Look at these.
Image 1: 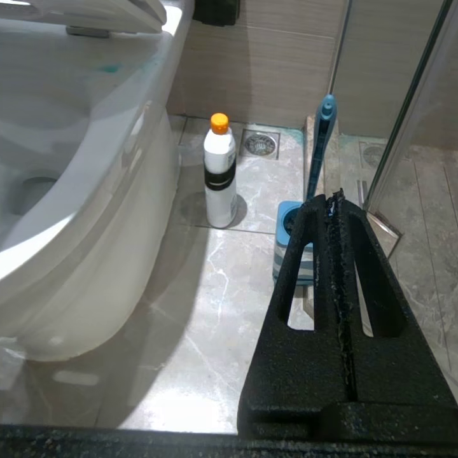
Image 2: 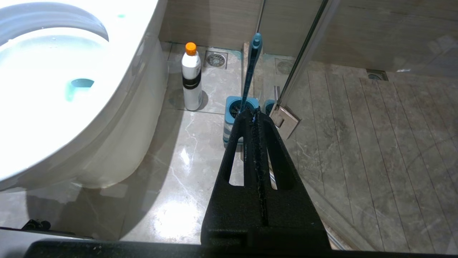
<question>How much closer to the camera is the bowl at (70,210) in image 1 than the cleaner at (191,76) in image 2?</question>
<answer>11 inches.</answer>
